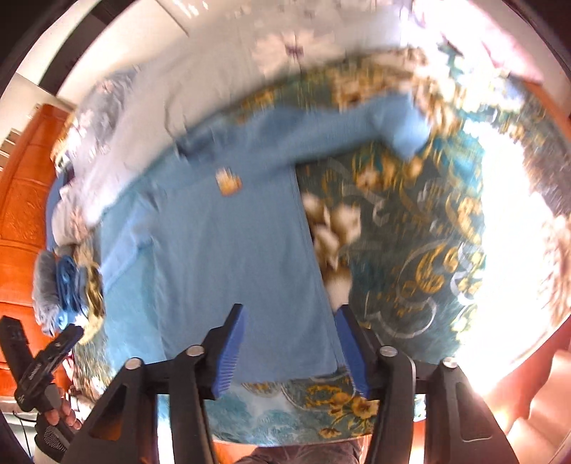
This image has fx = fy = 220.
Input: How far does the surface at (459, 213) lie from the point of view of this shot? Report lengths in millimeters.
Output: Close to 218 millimeters.
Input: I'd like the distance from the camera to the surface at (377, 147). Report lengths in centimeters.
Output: Depth: 27.5 centimeters.
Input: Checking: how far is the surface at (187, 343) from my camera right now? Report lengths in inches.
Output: About 12.3 inches from the camera.
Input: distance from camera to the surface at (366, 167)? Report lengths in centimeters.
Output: I'd estimate 27.4 centimeters.
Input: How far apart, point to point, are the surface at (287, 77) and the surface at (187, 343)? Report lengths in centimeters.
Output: The distance is about 55.6 centimeters.
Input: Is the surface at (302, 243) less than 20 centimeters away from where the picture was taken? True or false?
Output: false
